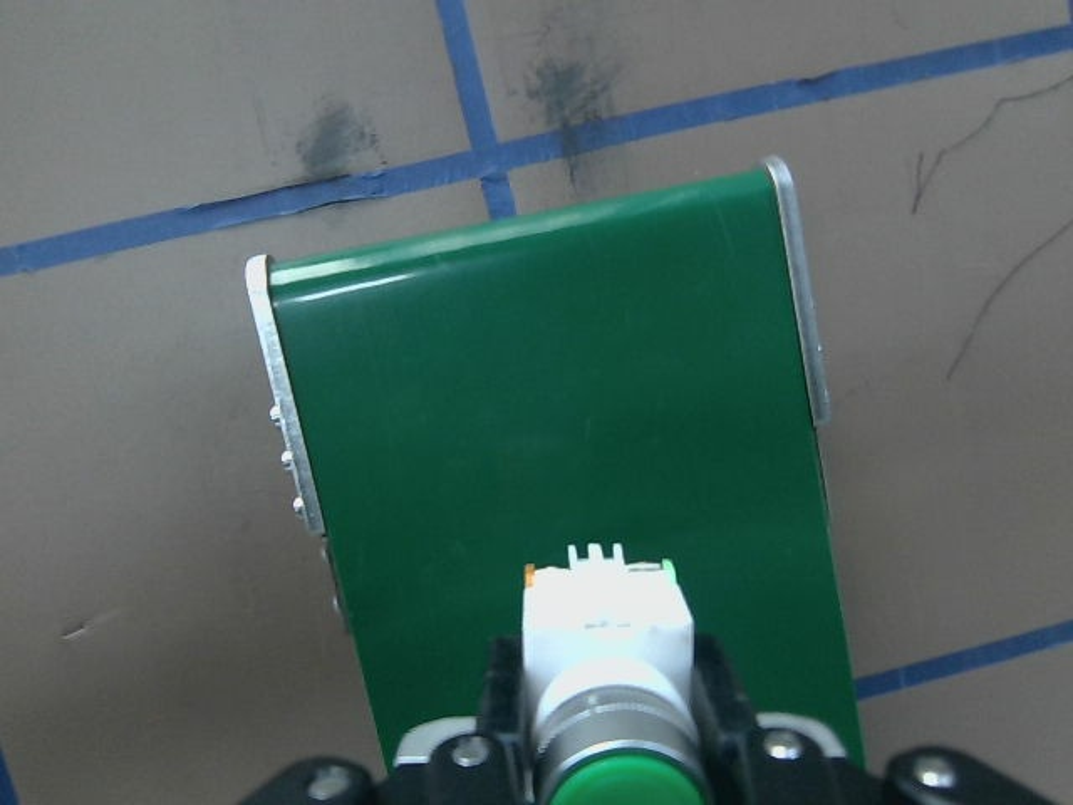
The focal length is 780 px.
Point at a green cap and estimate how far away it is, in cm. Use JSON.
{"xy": [629, 782], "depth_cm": 10.9}
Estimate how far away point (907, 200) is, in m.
0.295
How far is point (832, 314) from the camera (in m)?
0.296
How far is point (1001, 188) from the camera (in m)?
0.298
